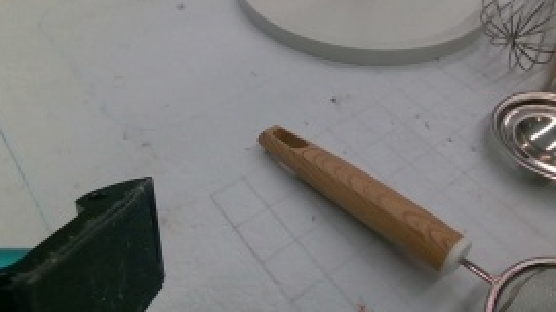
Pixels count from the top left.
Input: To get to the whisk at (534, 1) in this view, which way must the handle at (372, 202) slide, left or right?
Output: Right
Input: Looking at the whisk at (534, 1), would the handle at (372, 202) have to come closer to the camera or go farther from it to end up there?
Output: Farther
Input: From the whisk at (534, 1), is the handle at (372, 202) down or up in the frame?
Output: Down
